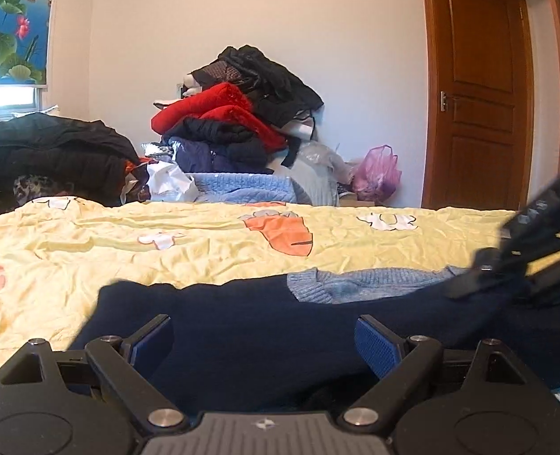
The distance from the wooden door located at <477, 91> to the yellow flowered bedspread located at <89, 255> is 2.50 metres.
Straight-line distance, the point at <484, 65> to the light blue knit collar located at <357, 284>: 2.44 metres.
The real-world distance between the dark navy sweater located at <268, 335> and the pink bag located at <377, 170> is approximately 1.83 metres.
